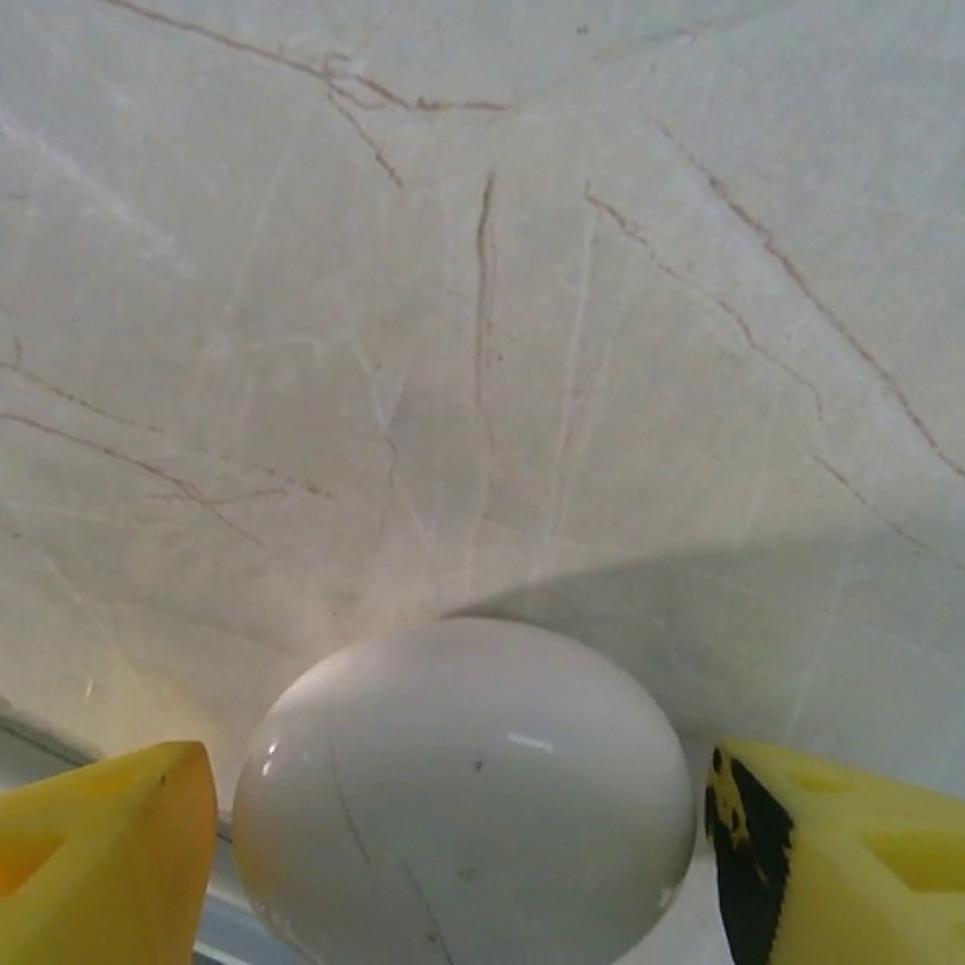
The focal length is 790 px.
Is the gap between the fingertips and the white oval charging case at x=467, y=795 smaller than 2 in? yes
